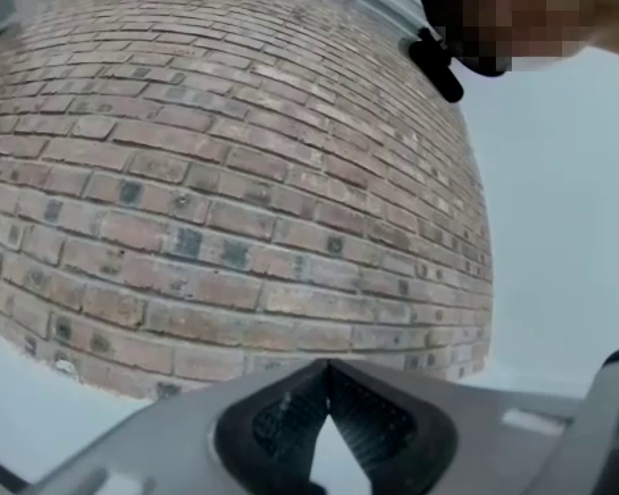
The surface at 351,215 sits 40.7 centimetres from the camera.
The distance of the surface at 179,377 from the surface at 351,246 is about 37.6 centimetres.
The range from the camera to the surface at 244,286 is 30.0 centimetres.
